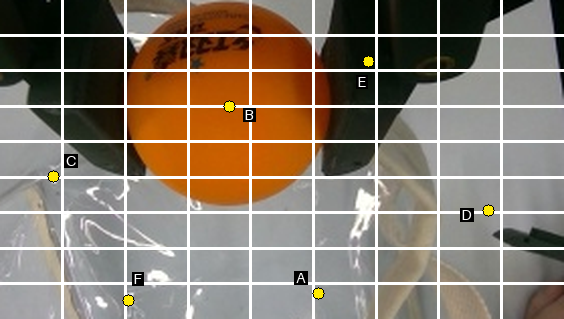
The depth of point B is eighty-one millimetres.
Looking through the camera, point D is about three hundred fifty millimetres away.
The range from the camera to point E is seventy-seven millimetres.
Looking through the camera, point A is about three hundred forty-one millimetres away.
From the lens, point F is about three hundred eighteen millimetres away.
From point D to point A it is one hundred forty-seven millimetres.
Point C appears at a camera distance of three hundred millimetres.
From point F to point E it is two hundred ninety-six millimetres.
